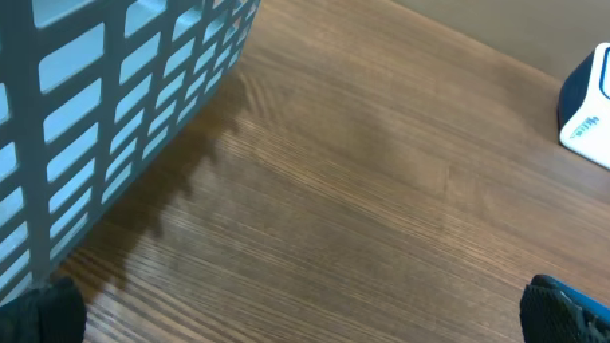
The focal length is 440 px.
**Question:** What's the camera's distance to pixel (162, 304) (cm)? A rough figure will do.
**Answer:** 26 centimetres

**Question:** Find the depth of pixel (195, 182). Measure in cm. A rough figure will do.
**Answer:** 32 centimetres

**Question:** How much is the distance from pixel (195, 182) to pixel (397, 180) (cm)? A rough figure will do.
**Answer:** 17 centimetres

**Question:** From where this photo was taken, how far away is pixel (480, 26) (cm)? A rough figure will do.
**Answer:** 59 centimetres

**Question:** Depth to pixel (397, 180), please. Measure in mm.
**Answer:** 378 millimetres

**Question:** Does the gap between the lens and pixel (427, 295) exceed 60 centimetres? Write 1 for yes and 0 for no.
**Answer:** 0

